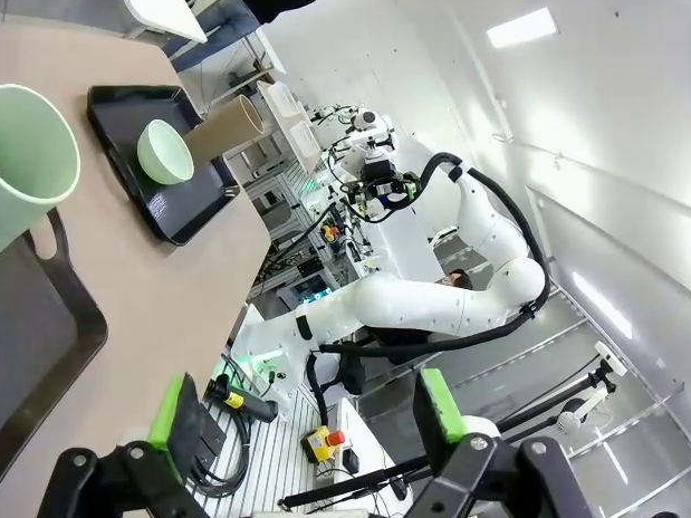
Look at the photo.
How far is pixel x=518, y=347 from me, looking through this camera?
About 401 centimeters.
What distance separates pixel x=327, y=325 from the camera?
About 91 centimeters.
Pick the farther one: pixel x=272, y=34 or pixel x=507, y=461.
Pixel x=272, y=34.
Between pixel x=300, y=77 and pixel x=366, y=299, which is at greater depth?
Pixel x=300, y=77.
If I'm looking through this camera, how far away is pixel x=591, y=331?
About 374 centimeters.
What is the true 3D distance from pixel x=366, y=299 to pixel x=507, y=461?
About 77 centimeters.
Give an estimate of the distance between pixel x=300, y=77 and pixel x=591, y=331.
About 464 centimeters.
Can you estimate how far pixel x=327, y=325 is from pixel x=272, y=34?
About 472 centimeters.
